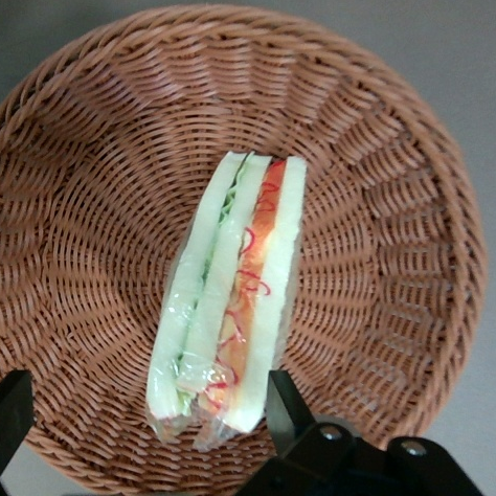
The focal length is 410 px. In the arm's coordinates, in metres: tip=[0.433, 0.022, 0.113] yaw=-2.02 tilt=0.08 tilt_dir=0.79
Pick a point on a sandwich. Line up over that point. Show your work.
Sandwich: pixel (229, 296)
Spot straight below the gripper: (160, 380)
Gap right in the image ≈ 0.028 m
Gap up in the image ≈ 0.029 m
Image right, in the arm's axes = (cos(yaw), sin(yaw)) = (cos(-2.02), sin(-2.02)) = (-0.434, -0.901)
Image up, in the arm's axes = (-sin(yaw), cos(yaw)) = (0.901, -0.434)
Move = gap right · image right + gap up · image up = 0.028 · (-0.434, -0.901) + 0.029 · (0.901, -0.434) = (0.014, -0.038) m
New position = tip + move = (0.433, 0.022) + (0.014, -0.038) = (0.447, -0.016) m
Distance to move = √(0.014² + (-0.038)²) = 0.040 m
Already lined up (within 0.02 m)? 0.040 ≥ 0.02, so no
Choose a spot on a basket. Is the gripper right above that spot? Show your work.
Basket: pixel (62, 203)
Spot straight below the gripper: (160, 380)
Gap right in the image ≈ -0.076 m
Gap up in the image ≈ 0.069 m
Image right, in the arm's axes = (cos(yaw), sin(yaw)) = (cos(-2.02), sin(-2.02)) = (-0.434, -0.901)
Image up, in the arm's axes = (-sin(yaw), cos(yaw)) = (0.901, -0.434)
Move = gap right · image right + gap up · image up = -0.076 · (-0.434, -0.901) + 0.069 · (0.901, -0.434) = (0.095, 0.039) m
New position = tip + move = (0.433, 0.022) + (0.095, 0.039) = (0.528, 0.061) m
Distance to move = √(0.095² + 0.039²) = 0.103 m
Lined up (within 0.02 m)? 0.103 ≥ 0.02, so no
